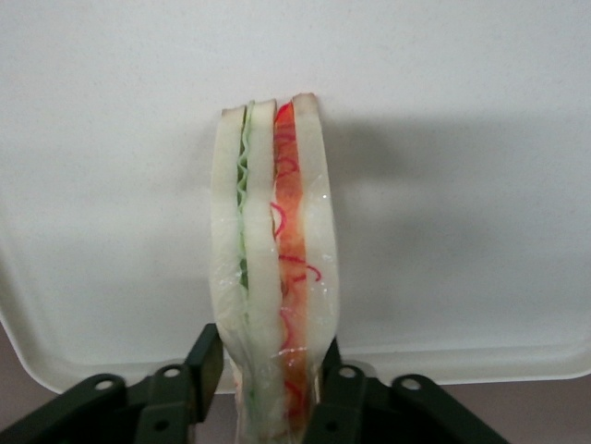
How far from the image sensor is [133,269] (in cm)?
21.1

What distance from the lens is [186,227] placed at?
199 millimetres

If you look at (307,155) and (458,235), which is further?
(458,235)

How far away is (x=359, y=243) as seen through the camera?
0.201 meters

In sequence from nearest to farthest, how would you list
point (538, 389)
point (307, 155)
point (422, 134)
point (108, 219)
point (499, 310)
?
1. point (307, 155)
2. point (422, 134)
3. point (108, 219)
4. point (499, 310)
5. point (538, 389)

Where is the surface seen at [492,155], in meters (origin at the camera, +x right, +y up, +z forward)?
(0.099, 0.036, 0.182)

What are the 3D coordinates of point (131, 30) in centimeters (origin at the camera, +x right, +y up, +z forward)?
(-7.5, 8.9, 16.1)

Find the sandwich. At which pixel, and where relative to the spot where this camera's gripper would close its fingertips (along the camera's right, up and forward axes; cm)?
[275,278], offset (0.4, 3.3, -2.8)

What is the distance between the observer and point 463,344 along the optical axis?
0.755 feet

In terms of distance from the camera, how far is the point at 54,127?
17.8 cm

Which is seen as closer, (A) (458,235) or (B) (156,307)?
(A) (458,235)

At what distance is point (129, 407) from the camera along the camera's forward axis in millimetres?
106

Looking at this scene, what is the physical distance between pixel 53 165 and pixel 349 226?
0.160 meters

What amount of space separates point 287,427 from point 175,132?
0.141 meters

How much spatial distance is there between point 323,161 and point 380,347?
0.447 feet

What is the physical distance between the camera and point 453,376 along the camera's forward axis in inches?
9.30

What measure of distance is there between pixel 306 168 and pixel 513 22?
114 millimetres

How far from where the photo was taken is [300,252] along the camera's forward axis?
141mm
